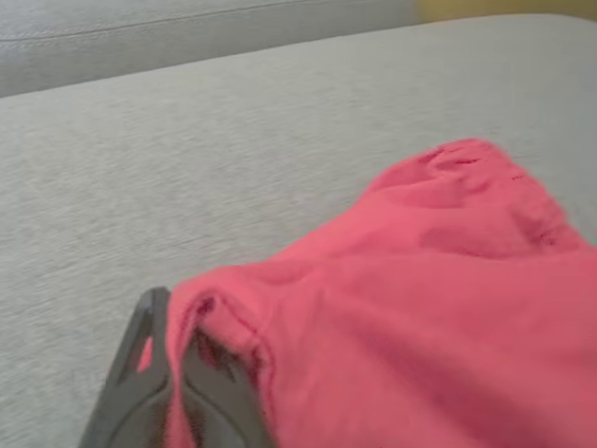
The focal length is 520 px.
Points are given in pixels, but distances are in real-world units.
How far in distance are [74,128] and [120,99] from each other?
0.042 m

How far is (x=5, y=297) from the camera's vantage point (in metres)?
0.160

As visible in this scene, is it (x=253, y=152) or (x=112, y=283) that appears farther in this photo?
(x=253, y=152)

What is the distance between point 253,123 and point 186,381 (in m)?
0.216

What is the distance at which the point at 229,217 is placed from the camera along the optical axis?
218 millimetres

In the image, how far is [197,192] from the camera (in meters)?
0.224

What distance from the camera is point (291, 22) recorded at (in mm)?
533

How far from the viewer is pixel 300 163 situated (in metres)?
0.258

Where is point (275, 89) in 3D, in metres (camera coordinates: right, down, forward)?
(-0.015, -0.079, 0.315)

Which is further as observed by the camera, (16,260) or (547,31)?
(547,31)

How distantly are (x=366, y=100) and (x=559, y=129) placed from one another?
0.388 feet

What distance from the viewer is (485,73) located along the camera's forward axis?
0.394m

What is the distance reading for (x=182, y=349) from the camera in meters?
0.084

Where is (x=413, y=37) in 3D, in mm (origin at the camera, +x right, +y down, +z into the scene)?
(85, -143, 437)

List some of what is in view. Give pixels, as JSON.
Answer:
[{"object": "red shorts", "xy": [502, 408]}]

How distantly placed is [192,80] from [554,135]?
21.3cm

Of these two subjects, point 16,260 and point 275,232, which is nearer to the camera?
point 16,260

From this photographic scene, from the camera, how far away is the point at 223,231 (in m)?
0.210
